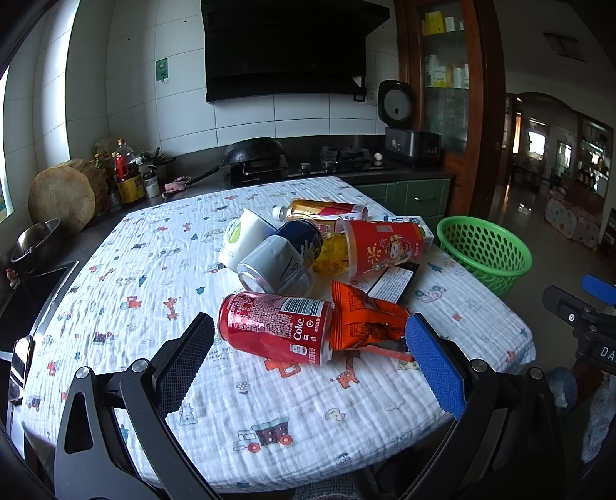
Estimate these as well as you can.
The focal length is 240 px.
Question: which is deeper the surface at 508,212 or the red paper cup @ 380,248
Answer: The surface at 508,212.

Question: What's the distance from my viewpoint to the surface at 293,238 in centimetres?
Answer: 29.1 cm.

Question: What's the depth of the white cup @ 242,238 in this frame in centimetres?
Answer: 31.7 cm.

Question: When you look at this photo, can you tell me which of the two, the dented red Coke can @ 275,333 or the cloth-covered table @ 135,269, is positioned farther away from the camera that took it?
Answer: The cloth-covered table.

